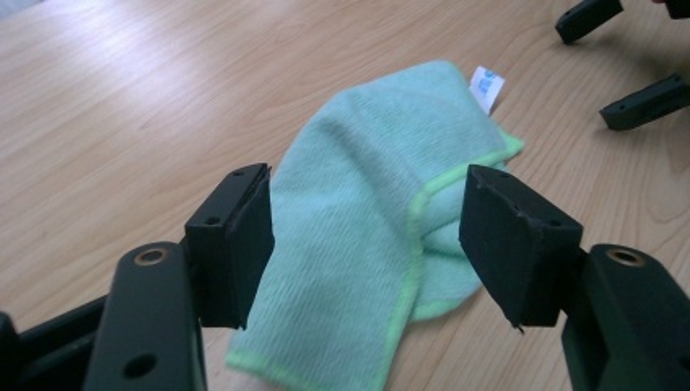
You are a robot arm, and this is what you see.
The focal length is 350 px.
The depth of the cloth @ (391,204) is 17 cm.
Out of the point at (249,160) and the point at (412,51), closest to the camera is the point at (249,160).
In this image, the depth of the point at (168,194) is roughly 21 cm.
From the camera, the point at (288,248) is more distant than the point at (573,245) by 9 cm.
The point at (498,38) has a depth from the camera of 29 cm.
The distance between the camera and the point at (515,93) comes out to 25 cm.
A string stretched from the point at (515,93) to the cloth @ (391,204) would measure 15 cm.
